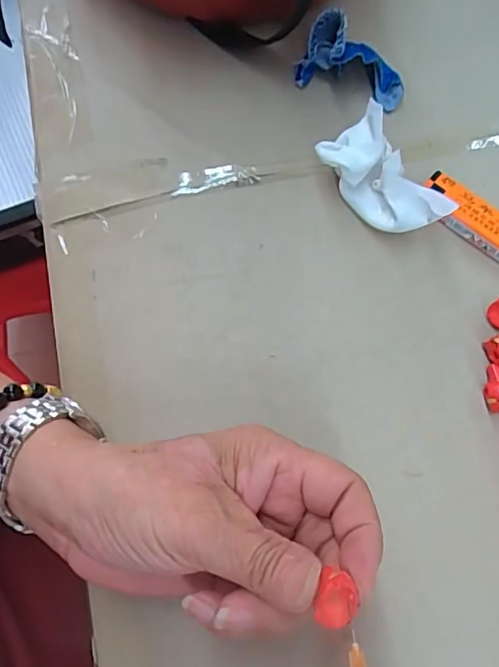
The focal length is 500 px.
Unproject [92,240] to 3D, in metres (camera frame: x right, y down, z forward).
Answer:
(-0.091, -0.053, 0.315)

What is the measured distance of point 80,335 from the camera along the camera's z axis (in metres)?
0.29

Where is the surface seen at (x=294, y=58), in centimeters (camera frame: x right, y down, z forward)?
(3.2, -18.0, 35.6)

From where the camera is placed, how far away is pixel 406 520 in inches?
9.29

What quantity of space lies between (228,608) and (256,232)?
20.5 cm

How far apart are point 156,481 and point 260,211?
18.7cm

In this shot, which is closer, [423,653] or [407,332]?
[423,653]

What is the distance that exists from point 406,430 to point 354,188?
0.15 meters

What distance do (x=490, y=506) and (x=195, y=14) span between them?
1.165 feet

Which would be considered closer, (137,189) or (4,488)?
(4,488)

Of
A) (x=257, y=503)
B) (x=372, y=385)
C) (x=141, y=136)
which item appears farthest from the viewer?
(x=141, y=136)

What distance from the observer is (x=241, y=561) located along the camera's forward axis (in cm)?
17.2

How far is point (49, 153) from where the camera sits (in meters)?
0.35

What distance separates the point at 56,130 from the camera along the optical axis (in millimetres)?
356

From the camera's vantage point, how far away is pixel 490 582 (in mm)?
222

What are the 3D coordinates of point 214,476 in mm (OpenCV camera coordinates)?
(-13, 54, 186)

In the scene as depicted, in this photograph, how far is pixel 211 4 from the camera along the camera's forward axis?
346mm

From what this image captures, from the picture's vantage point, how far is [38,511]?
7.95 inches

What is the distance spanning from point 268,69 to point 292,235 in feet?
0.43

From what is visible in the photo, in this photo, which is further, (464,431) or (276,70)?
(276,70)

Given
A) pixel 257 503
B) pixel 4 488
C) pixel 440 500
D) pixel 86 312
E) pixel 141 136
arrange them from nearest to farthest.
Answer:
1. pixel 257 503
2. pixel 4 488
3. pixel 440 500
4. pixel 86 312
5. pixel 141 136

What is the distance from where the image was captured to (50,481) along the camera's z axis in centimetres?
19.3

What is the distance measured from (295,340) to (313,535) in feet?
0.37
